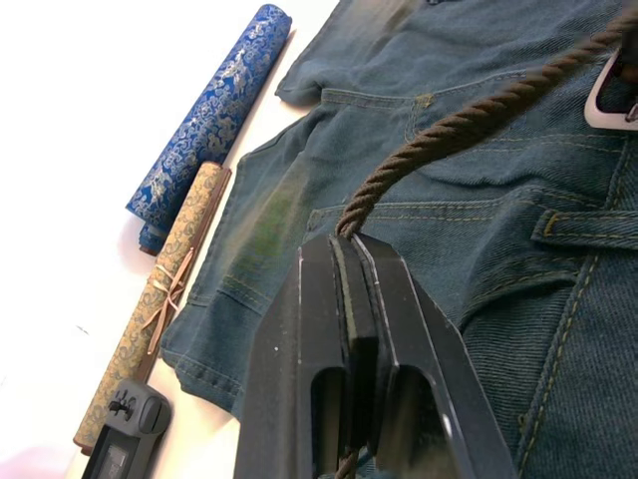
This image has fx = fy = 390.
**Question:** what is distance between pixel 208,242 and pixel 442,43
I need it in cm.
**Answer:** They're about 35.1 cm apart.

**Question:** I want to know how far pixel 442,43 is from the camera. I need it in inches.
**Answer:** Pixel 442,43 sits about 10.4 in away.

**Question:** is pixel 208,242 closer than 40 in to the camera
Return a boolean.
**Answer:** True

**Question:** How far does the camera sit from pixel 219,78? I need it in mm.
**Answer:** Approximately 571 mm.

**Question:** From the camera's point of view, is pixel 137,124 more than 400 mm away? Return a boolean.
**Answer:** True

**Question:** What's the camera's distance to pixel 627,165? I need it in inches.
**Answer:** Roughly 5.3 in.

